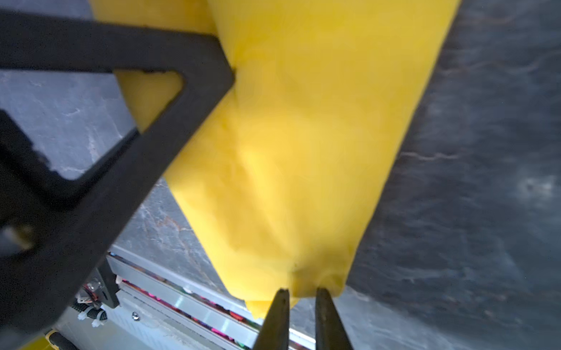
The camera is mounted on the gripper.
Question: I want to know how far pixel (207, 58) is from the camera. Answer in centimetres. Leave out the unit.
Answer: 7.3

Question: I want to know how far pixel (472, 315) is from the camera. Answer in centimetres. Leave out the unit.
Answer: 8.0

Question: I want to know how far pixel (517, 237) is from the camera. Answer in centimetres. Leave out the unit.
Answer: 6.4

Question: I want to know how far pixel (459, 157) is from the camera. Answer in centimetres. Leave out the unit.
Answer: 6.3

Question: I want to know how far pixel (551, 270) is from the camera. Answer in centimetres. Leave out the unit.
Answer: 6.2

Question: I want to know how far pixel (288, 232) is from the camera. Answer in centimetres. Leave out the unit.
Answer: 9.6

